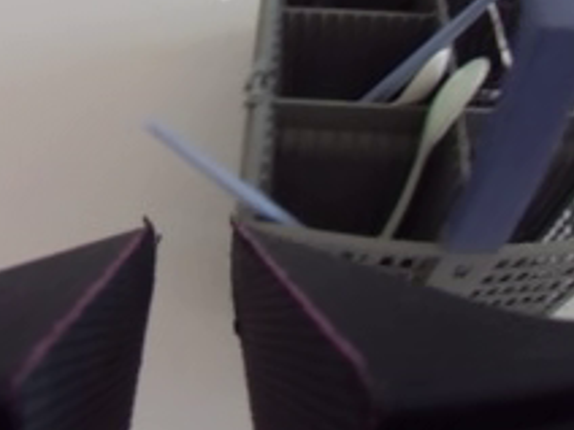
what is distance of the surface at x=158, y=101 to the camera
approximately 36.5 centimeters

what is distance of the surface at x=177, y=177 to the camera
approximately 34.0 centimeters

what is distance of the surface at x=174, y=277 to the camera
approximately 31.2 centimeters

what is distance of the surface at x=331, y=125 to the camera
approximately 21.5 centimeters

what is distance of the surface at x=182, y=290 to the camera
approximately 30.9 centimeters

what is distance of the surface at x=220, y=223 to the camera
approximately 32.7 centimeters

